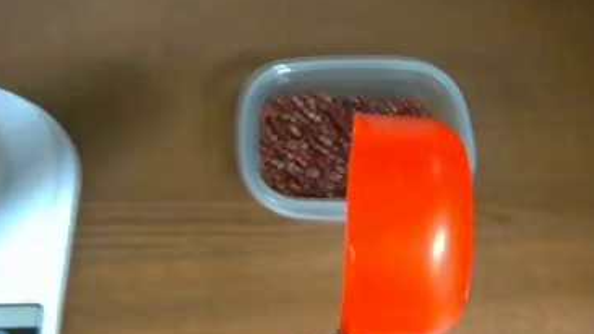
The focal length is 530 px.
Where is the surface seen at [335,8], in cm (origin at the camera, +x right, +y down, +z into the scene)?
(3.7, -14.9, 49.9)

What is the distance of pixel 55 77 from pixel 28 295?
18.9cm

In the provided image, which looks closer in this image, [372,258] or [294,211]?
[372,258]

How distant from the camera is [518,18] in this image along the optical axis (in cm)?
49.9

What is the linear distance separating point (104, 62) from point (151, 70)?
0.041m

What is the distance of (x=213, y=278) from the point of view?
0.397m

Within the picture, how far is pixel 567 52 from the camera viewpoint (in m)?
0.483

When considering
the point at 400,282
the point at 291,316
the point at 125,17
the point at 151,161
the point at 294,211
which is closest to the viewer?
the point at 400,282

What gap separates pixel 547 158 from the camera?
17.25 inches

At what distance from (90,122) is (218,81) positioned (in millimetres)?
108

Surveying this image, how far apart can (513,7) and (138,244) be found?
1.337 ft

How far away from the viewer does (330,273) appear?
39.8cm

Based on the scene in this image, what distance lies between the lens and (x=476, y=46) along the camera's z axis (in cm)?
48.4

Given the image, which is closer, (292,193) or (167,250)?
(292,193)

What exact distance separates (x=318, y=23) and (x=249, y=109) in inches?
6.43

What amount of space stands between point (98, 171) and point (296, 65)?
0.587 ft

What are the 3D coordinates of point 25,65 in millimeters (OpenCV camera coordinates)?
(-227, -85, 468)

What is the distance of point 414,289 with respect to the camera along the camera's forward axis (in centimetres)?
8.7

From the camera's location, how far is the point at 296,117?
38.7 centimetres

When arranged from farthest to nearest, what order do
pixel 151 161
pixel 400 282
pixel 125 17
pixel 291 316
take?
pixel 125 17 > pixel 151 161 > pixel 291 316 > pixel 400 282

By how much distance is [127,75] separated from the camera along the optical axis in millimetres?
466

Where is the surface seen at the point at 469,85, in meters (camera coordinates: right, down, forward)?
(0.157, -0.074, 0.467)

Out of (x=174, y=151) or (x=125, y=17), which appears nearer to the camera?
(x=174, y=151)
